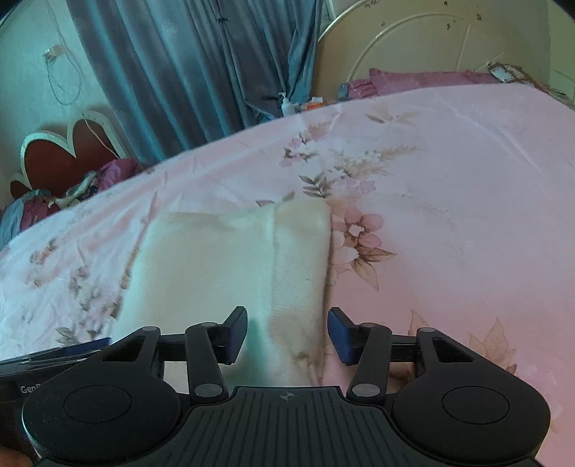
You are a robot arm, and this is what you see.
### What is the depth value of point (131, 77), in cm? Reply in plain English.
Roughly 106.9 centimeters.

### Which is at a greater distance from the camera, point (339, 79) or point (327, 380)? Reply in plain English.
Point (339, 79) is further away.

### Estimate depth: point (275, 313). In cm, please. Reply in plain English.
Maybe 15.4 centimeters.

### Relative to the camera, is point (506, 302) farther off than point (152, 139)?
No.

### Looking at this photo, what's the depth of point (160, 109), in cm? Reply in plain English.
Its depth is about 126.0 centimeters.

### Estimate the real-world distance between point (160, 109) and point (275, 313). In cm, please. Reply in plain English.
About 154.6 centimeters, straight-line.

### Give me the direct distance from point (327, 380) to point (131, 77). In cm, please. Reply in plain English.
Close to 161.8 centimeters.

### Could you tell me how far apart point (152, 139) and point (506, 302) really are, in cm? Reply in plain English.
Looks like 169.7 centimeters.

